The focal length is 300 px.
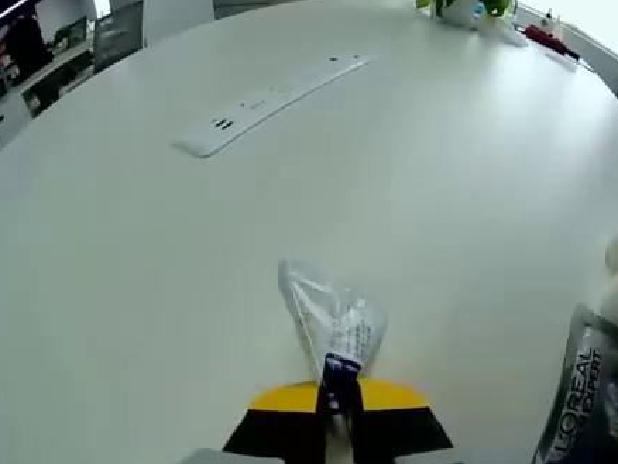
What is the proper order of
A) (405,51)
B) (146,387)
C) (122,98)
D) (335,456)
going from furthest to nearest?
(405,51), (122,98), (146,387), (335,456)

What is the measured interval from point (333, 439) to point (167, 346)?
92mm

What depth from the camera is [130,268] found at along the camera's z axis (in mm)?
162

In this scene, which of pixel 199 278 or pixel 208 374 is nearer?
pixel 208 374

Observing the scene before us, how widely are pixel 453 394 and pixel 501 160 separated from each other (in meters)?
0.200

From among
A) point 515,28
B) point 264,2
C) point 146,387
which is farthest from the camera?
point 264,2

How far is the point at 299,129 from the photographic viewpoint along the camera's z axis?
9.50 inches

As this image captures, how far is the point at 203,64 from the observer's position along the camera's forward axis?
0.387 m

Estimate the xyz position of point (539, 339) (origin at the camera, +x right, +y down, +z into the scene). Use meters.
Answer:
(0.125, 0.058, 0.119)

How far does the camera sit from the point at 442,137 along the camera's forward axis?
23.2 cm

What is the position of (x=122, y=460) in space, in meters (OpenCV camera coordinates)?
(-0.095, 0.109, 0.091)

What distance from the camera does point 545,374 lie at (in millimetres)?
106

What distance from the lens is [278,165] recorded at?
0.211 m

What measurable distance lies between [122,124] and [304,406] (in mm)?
353

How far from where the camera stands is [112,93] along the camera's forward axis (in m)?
0.375

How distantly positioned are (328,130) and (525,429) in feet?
0.815

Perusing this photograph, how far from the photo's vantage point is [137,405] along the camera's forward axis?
111 mm

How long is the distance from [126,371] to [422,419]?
0.141 m

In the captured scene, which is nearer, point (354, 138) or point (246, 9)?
point (354, 138)

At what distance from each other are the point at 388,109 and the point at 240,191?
0.538 feet

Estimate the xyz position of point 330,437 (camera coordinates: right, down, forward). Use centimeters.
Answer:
(0.8, 8.4, 10.0)

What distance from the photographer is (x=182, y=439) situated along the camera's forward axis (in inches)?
4.03

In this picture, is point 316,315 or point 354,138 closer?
point 316,315
